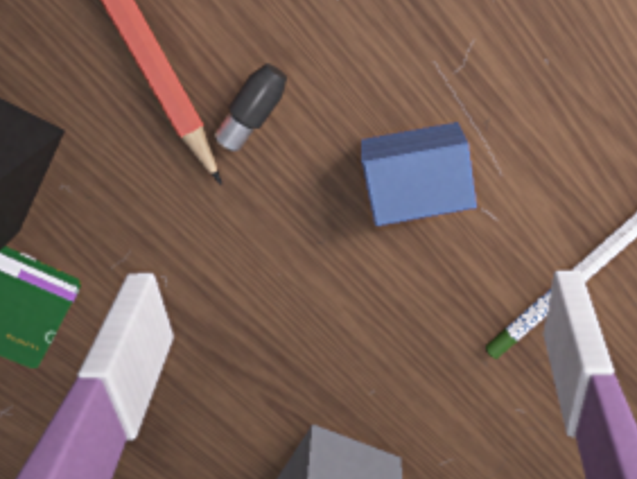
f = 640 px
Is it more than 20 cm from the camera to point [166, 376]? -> Yes
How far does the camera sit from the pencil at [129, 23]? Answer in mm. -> 231 mm
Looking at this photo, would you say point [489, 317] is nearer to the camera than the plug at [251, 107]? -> No
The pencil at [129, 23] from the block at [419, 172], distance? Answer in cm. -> 11.5 cm
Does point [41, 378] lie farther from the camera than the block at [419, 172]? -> Yes
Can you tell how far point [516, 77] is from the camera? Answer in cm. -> 24.0 cm
